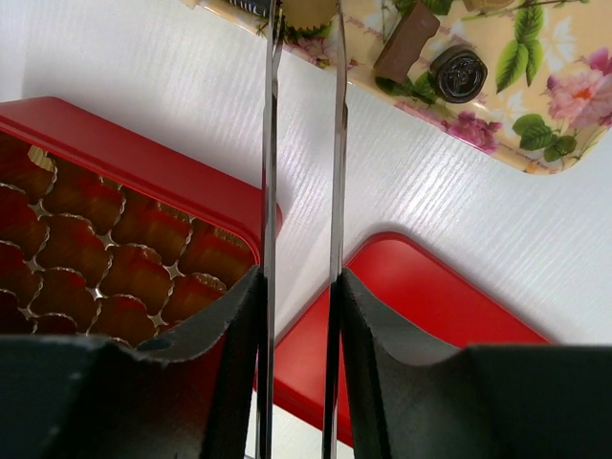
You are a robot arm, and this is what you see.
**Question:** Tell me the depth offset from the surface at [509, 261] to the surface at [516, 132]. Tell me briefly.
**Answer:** About -3.6 cm.

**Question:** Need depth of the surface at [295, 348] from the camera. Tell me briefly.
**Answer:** It's 29.7 cm away.

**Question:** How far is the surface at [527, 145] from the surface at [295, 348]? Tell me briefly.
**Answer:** Somewhere around 21.4 cm.

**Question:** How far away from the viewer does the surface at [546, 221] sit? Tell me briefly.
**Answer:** 23.0 cm, roughly.

